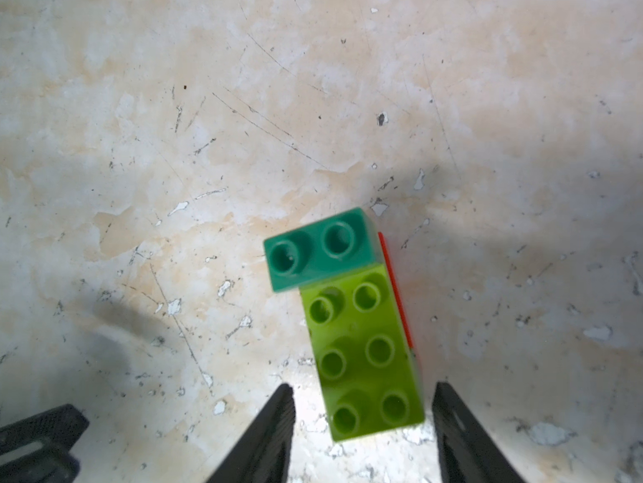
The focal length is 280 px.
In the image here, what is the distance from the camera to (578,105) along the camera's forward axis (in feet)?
0.386

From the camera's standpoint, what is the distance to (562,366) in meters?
0.110

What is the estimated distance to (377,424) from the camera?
8.5cm

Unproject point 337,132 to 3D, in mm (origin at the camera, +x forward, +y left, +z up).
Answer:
(154, -10, 56)

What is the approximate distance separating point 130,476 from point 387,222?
19.3cm

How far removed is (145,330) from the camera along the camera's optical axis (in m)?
0.178

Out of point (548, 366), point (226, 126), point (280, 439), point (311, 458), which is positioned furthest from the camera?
point (226, 126)

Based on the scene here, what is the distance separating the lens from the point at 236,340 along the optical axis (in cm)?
15.9

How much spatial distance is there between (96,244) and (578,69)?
0.941 feet

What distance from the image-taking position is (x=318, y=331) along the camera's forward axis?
93 mm

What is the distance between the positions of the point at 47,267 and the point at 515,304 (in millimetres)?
281

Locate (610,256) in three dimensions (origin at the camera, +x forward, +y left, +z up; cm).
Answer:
(10.8, -12.6, -0.6)

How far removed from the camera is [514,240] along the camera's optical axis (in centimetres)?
12.1

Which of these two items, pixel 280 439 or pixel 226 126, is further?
pixel 226 126

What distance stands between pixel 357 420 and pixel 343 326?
0.026 m

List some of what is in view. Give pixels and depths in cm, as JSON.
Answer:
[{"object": "lime brick", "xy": [365, 355], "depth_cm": 8.7}]

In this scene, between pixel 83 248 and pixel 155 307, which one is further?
pixel 83 248

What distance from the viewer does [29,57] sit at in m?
0.241
